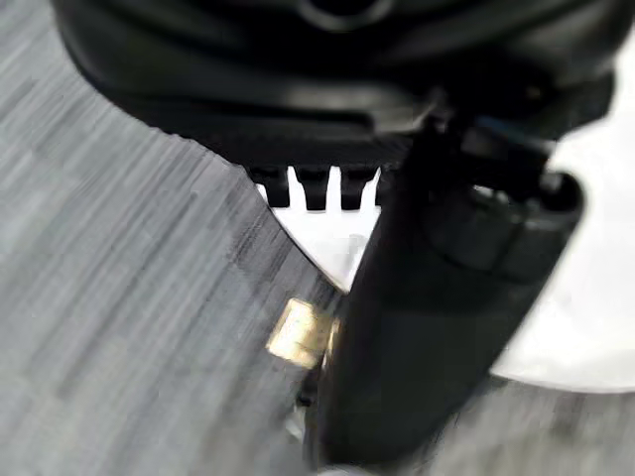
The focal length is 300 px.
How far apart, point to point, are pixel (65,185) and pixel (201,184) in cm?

30.9

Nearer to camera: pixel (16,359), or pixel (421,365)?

pixel (421,365)

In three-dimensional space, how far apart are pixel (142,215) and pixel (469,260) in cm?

77.5

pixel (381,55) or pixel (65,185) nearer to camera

pixel (381,55)

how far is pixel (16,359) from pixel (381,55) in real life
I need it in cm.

90.0

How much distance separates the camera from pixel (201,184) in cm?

68.8

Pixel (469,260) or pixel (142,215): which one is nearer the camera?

pixel (469,260)

